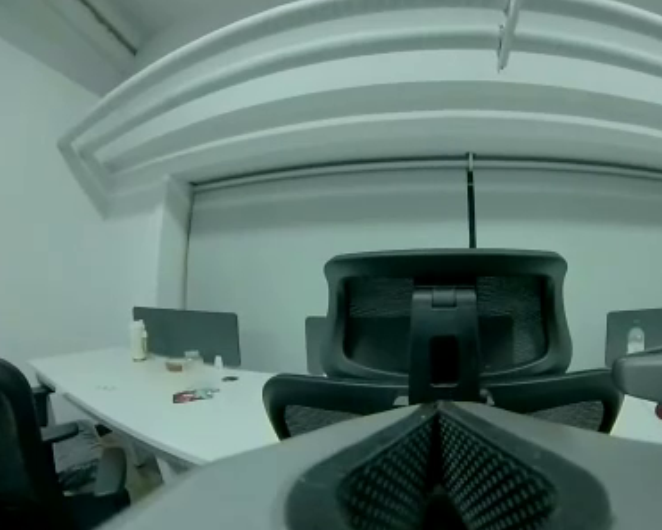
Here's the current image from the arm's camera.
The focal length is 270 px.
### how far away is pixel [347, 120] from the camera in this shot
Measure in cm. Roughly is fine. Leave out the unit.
123

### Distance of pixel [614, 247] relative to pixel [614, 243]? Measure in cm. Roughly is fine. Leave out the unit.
2

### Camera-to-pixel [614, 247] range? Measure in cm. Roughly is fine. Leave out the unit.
83

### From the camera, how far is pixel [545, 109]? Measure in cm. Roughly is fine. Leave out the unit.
87

